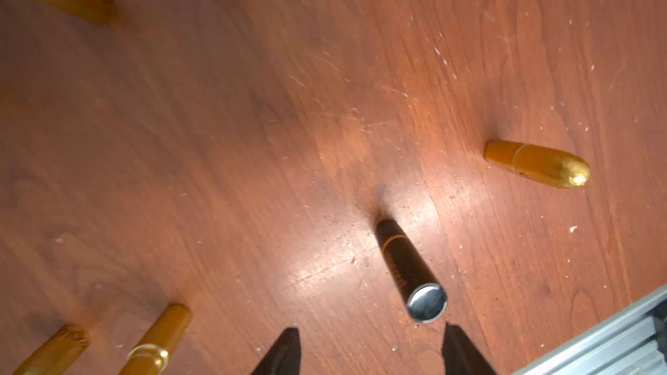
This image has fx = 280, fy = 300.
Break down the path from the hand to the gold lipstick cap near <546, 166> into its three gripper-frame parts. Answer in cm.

right 9.4, then up 2.3, then forward 7.8

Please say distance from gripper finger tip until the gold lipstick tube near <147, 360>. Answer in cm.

14.2

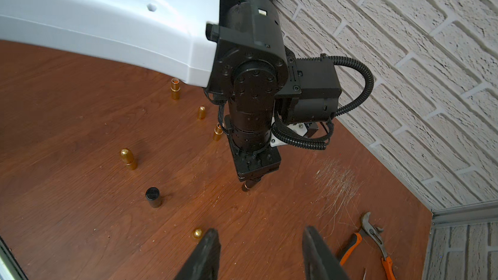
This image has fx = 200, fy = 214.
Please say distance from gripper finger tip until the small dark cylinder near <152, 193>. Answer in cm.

29.5

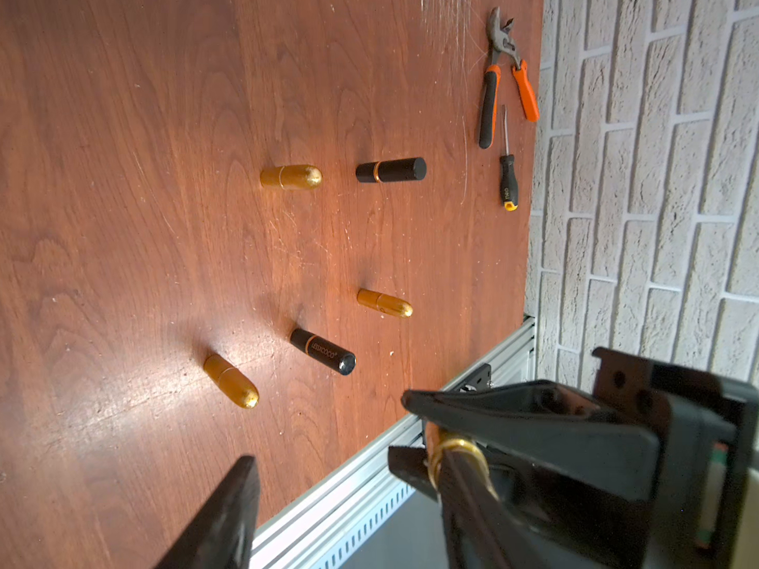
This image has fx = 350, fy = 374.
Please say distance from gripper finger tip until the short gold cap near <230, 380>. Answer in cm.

20.1

